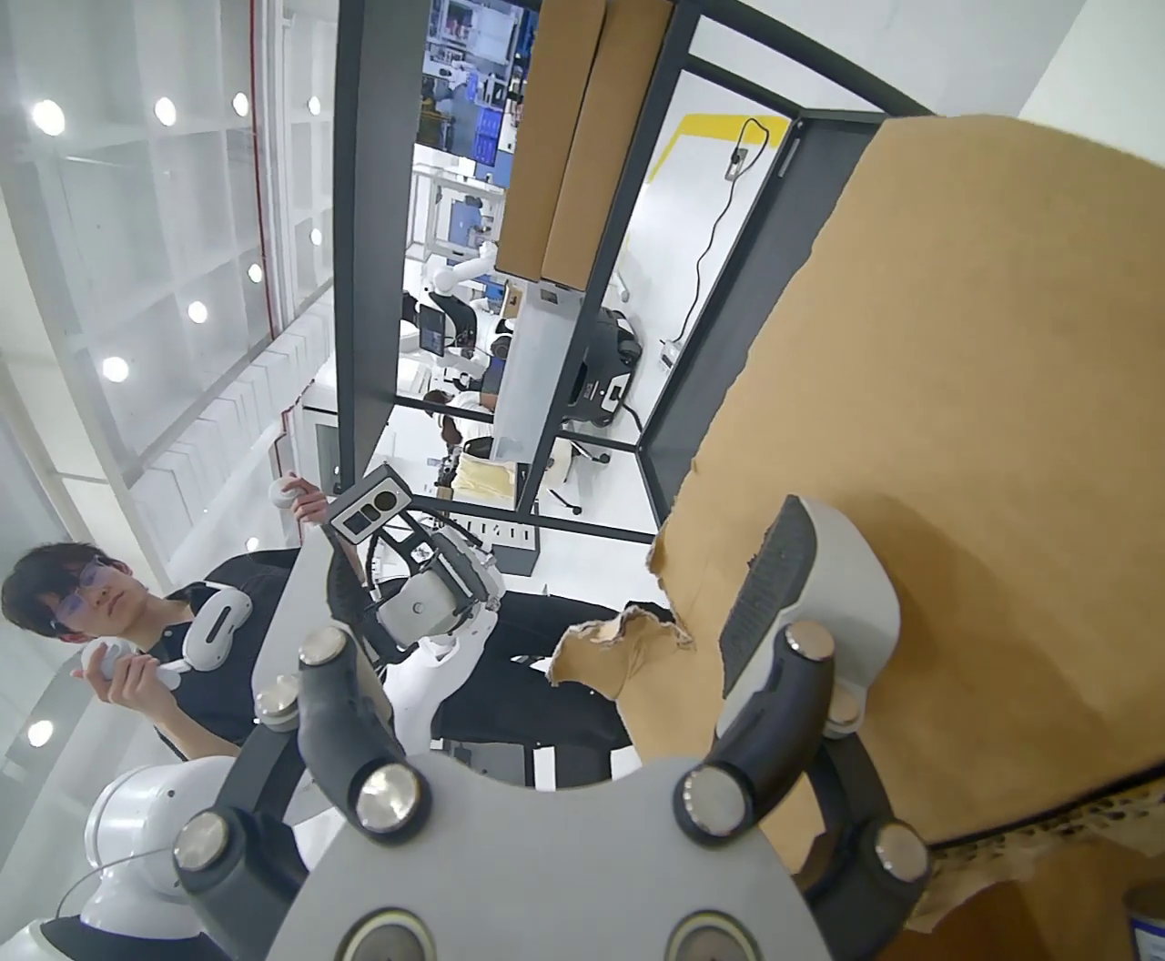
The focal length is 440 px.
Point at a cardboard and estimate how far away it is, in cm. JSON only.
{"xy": [568, 25], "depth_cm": 42.9}
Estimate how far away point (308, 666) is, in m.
0.07
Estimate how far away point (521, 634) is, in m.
0.95
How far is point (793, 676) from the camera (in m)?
0.07
